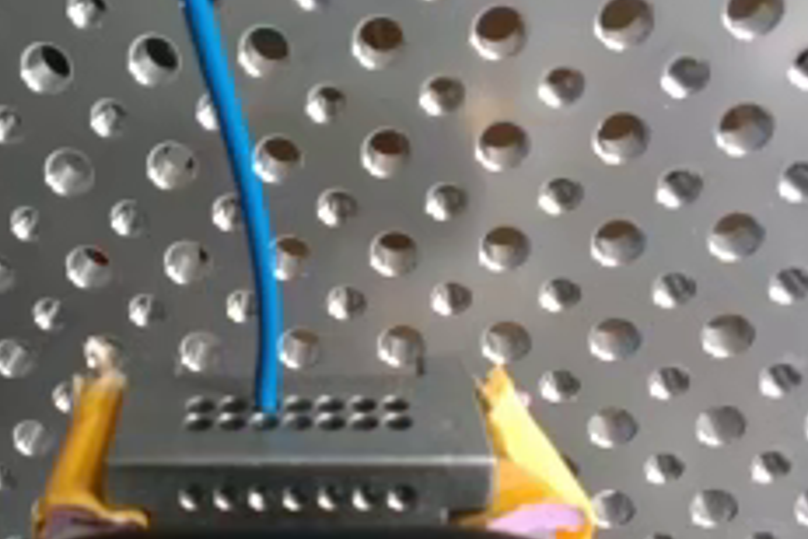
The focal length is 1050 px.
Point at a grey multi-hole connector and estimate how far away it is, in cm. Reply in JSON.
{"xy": [372, 449], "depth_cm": 11.2}
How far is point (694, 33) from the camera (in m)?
0.174
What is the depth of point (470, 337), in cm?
20.4
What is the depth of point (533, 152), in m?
0.186
